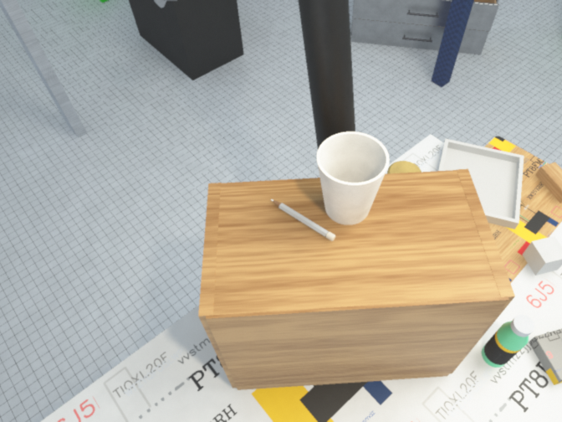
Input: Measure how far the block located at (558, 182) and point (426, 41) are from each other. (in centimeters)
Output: Approximately 186.1 centimeters
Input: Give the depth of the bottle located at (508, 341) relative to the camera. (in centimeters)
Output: Approximately 68.6 centimeters
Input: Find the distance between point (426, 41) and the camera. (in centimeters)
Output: Approximately 255.8 centimeters
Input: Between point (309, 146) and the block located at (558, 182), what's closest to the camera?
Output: The block located at (558, 182)
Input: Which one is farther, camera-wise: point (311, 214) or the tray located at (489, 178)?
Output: The tray located at (489, 178)
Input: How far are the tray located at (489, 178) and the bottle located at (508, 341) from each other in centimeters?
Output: Approximately 42.7 centimeters
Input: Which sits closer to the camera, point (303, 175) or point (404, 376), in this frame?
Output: Point (404, 376)
